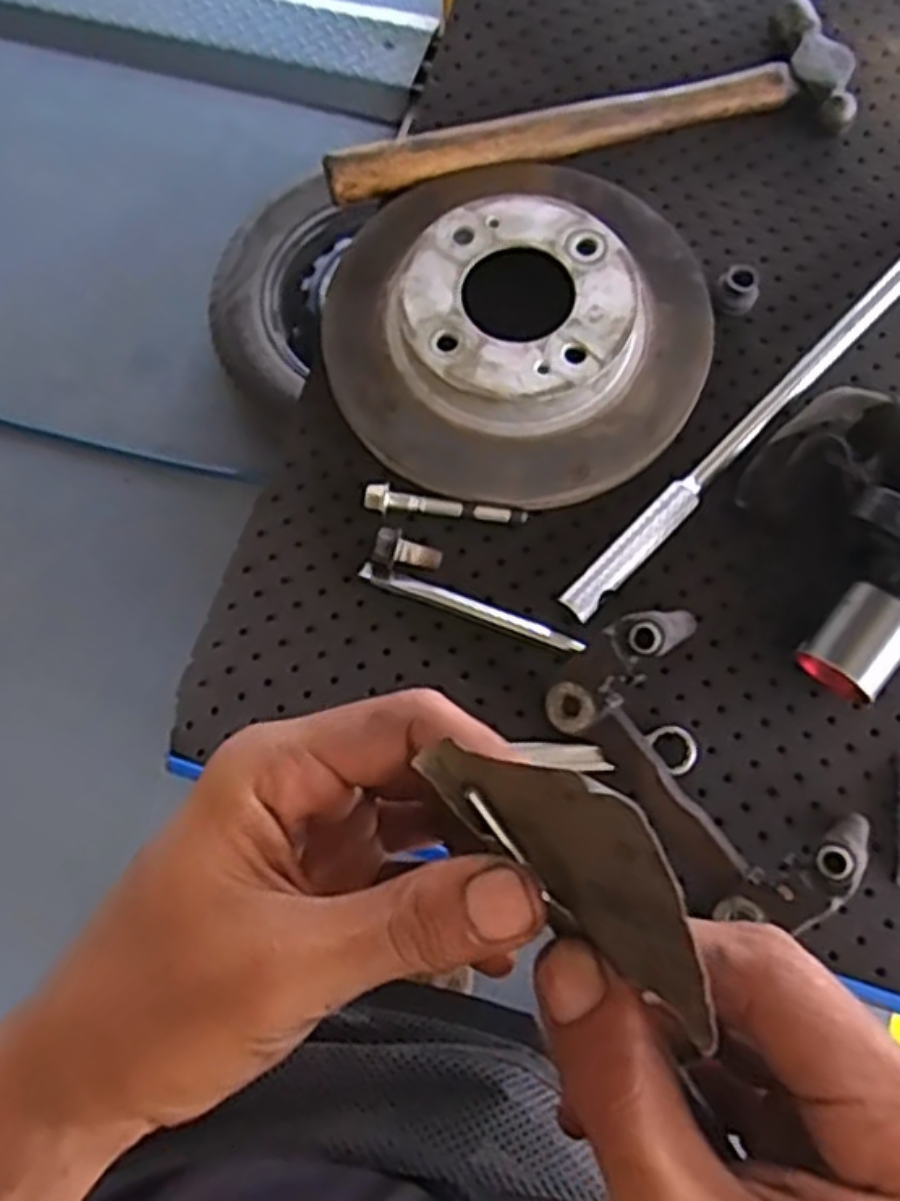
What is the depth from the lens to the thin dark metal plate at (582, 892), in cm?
20.4
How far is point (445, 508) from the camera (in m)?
0.53
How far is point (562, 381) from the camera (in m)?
0.54
